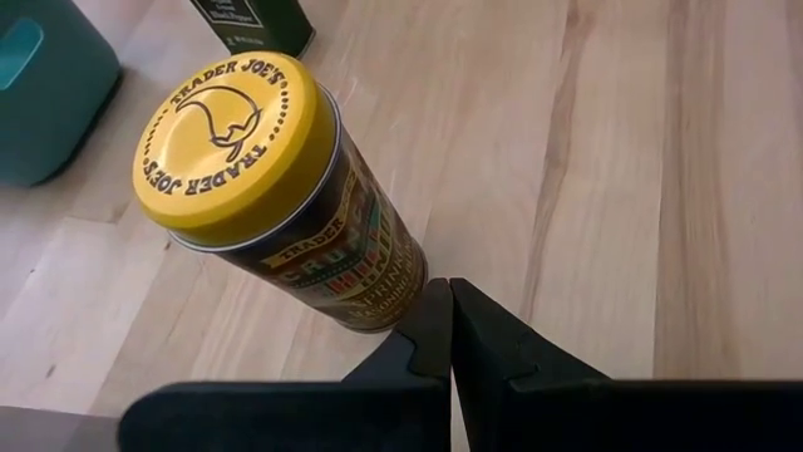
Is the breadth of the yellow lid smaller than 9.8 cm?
yes

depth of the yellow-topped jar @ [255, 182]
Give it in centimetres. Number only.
8.0

